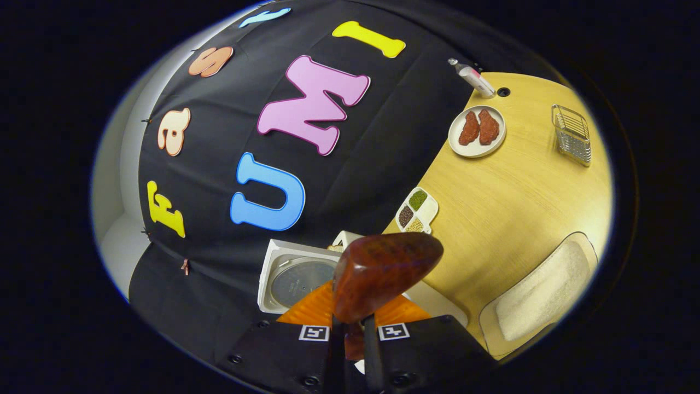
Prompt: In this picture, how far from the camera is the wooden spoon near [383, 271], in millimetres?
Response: 59 millimetres

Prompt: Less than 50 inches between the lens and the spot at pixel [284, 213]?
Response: Yes

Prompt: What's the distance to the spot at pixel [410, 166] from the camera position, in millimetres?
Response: 664 millimetres

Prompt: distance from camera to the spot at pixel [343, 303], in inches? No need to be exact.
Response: 3 inches

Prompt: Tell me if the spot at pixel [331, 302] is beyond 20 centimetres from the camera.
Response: No

